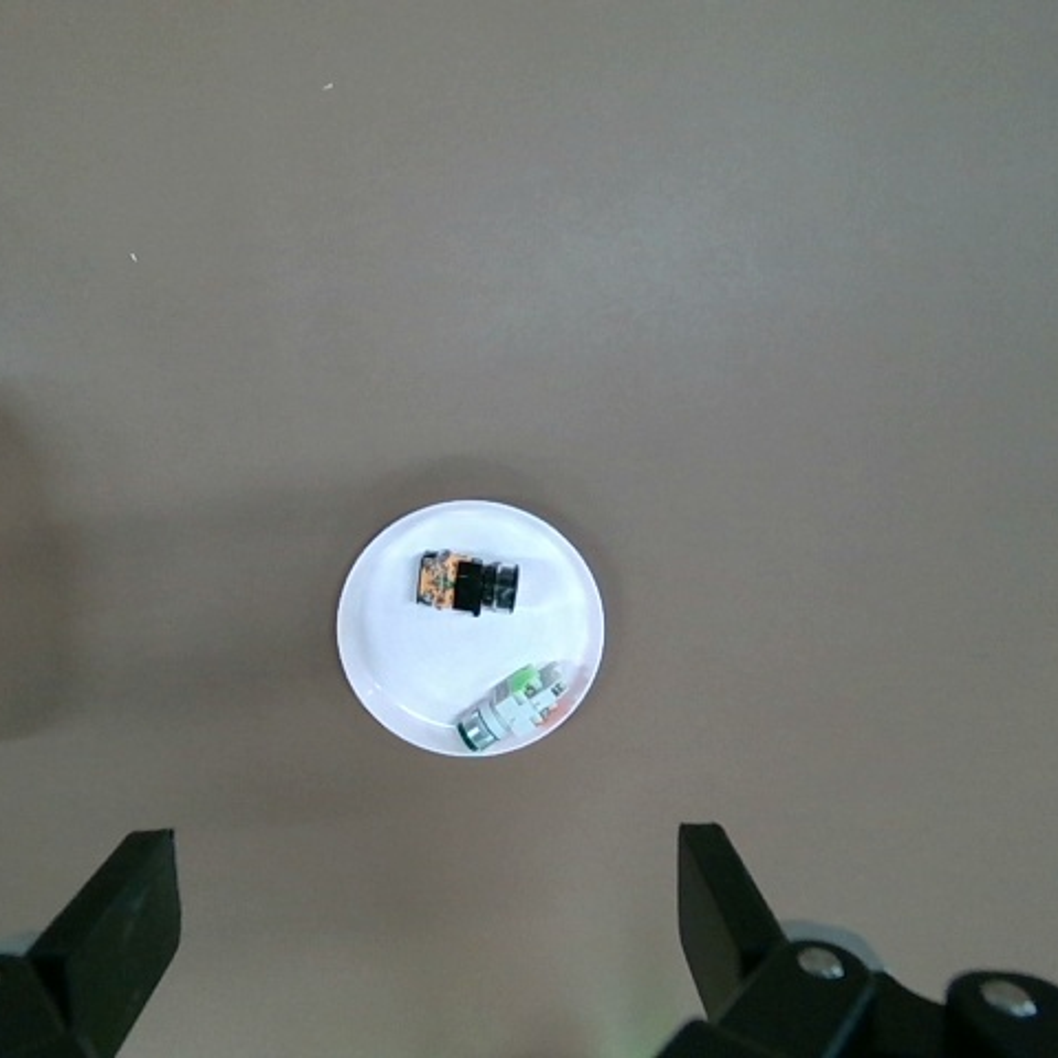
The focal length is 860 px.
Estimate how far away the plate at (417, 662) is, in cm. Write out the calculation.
Real span ≈ 18.4 cm
Edge pixels: (338, 628), (602, 628)
Span in the image = 602 − 338 = 264 px
Depth = focal length × real span / span in the image = 860 × 18.4 / 264 = 59.9 cm
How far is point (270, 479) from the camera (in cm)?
58.7
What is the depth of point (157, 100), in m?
0.540
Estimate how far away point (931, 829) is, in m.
0.635
